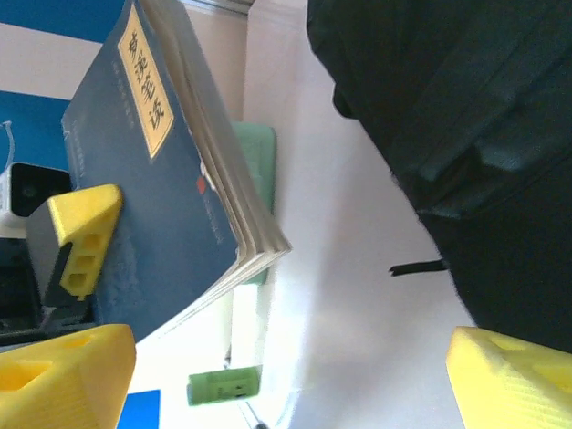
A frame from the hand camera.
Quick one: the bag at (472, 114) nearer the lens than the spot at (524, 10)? Nope.
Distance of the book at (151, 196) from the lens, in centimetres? Around 17.3 cm.
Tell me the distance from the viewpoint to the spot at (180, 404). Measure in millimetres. Around 713 mm.
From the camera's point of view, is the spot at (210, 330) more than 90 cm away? Nope.
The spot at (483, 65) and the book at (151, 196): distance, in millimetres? Around 162 mm.
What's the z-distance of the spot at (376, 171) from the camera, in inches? Around 12.6 in.
